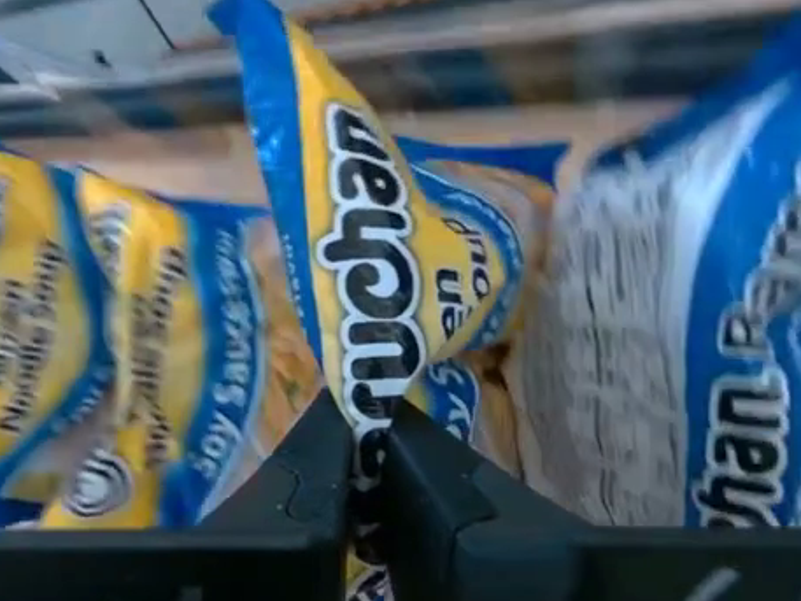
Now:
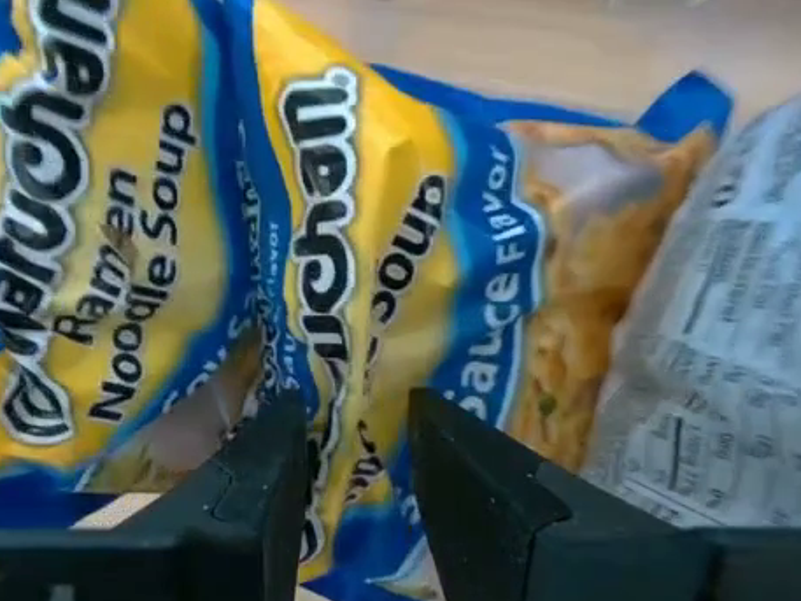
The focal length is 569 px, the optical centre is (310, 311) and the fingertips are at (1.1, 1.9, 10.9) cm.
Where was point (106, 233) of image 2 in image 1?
[2, 316]
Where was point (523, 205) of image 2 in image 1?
[244, 261]
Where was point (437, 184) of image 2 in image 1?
[177, 254]
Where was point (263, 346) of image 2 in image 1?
[123, 383]
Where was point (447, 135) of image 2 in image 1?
[184, 227]
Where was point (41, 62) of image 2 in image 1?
out of view
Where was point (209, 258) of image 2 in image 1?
[78, 329]
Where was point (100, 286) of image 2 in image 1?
[0, 347]
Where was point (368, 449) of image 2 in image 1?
[157, 419]
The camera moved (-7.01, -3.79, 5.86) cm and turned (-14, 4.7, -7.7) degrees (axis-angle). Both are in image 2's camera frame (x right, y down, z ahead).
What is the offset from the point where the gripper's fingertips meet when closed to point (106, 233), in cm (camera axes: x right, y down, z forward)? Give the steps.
Same point in image 1: (2, 316)
Lens distortion: small
With the camera's turn undone = (2, 316) rotated by (14, -4.7, 7.7) degrees = (-63, 122)
Shift in x = -63 - 106 = -169 px
Pixels from centre = -63 - 310 = -373 px
Depth = (focal length × move right - pixels from centre × move ahead) / shift = (569 × (-7.01) - (-373) × 5.86) / (-169) = (-3988.69 - (-2185.78)) / (-169) = -1802.91 / (-169) = 10.7 cm
Right of the camera = (x - centre x) × depth / focal length = (106 - 310) × 10.7 / 569 = -3.8 cm
Down from the camera = (y - centre y) × depth / focal length = (233 - 311) × 10.7 / 569 = -1.5 cm
Offset = (right, down, depth) - fingertips = (-3.8, -1.5, 10.7) - (1.1, 1.9, 10.9) = (-4.9, -3.4, -0.2) cm
Between the fingers? no
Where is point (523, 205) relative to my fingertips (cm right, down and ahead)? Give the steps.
Same point in image 1: (244, 261)
Lens distortion: small
With the camera's turn undone = (244, 261) rotated by (14, -4.7, 7.7) degrees = (209, 101)
Shift in x = 209 - 523 = -314 px
Pixels from centre = 209 - 310 = -101 px
Depth = (focal length × move right - pixels from centre × move ahead) / shift = (569 × (-7.01) - (-101) × 5.86) / (-314) = (-3988.69 - (-591.86)) / (-314) = -3396.83 / (-314) = 10.8 cm
Right of the camera = (x - centre x) × depth / focal length = (523 - 310) × 10.8 / 569 = 4.0 cm
Down from the camera = (y - centre y) × depth / focal length = (205 - 311) × 10.8 / 569 = -2.0 cm
Offset = (right, down, depth) - fingertips = (4.0, -2.0, 10.8) - (1.1, 1.9, 10.9) = (2.9, -3.9, -0.1) cm
Between the fingers? no
